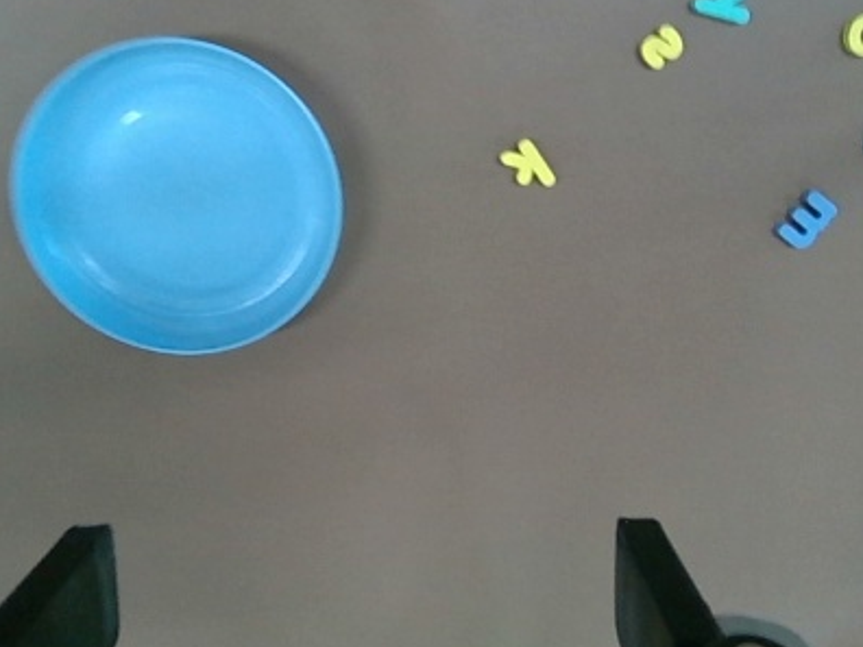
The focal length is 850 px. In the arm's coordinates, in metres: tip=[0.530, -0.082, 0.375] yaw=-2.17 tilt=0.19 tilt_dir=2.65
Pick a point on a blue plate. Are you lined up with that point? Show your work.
Blue plate: pixel (177, 197)
Where the gripper would land: (392, 149)
Error right in the picture ~ -0.135 m
Error up in the picture ~ -0.026 m
Picture right, in the arm's axes = (cos(yaw), sin(yaw)) = (cos(-2.17), sin(-2.17)) = (-0.564, -0.826)
Picture up, in the arm's axes = (-sin(yaw), cos(yaw)) = (0.826, -0.564)
Move = error right * picture right + error up * picture up = -0.135 * (-0.564, -0.826) + (-0.026) * (0.826, -0.564) = (0.055, 0.126) m
New position = tip + move = (0.530, -0.082) + (0.055, 0.126) = (0.585, 0.044) m
Length of the move = sqrt(0.055**2 + 0.126**2) = 0.137 m
Lined up (within 0.02 m)? 0.137 >= 0.02, so no
